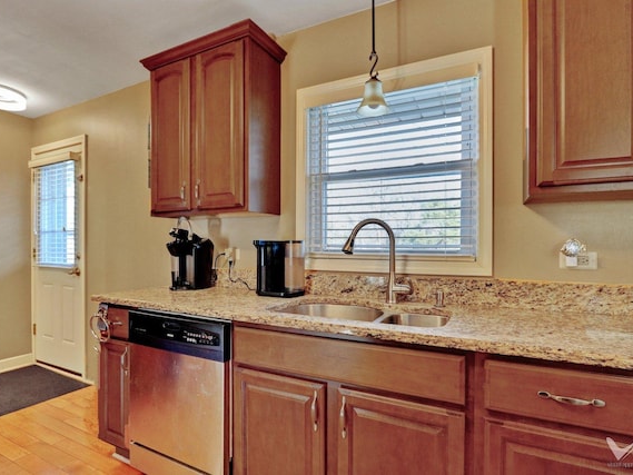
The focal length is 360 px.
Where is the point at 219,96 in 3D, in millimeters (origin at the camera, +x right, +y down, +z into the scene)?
(-557, -814, 2080)

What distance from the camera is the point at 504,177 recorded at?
66.2 inches

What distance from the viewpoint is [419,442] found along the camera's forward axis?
3.95 feet

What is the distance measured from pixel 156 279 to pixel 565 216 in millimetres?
2690

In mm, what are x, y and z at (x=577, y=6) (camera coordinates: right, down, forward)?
(931, -824, 1267)

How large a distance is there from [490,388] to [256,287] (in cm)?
146

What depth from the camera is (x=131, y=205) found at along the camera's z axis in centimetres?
296

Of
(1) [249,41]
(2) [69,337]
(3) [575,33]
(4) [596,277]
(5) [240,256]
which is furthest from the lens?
(2) [69,337]

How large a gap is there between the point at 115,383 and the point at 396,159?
1955 millimetres

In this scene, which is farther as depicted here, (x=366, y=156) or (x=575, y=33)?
(x=366, y=156)

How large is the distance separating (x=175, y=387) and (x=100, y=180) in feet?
7.30

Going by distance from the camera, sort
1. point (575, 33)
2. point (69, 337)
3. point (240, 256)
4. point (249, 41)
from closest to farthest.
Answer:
point (575, 33)
point (249, 41)
point (240, 256)
point (69, 337)

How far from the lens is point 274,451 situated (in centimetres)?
149

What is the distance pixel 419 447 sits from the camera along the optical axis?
1.20 meters

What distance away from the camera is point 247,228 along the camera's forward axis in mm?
2403

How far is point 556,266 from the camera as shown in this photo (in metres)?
1.57

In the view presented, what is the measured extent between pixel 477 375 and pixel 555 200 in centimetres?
90

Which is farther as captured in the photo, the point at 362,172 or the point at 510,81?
the point at 362,172

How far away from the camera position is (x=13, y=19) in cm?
208

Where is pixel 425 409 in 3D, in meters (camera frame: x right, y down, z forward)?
(0.36, 0.57, 1.19)

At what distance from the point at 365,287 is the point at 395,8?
1506 millimetres

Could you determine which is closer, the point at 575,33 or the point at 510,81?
the point at 575,33

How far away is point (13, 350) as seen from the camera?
3.58m
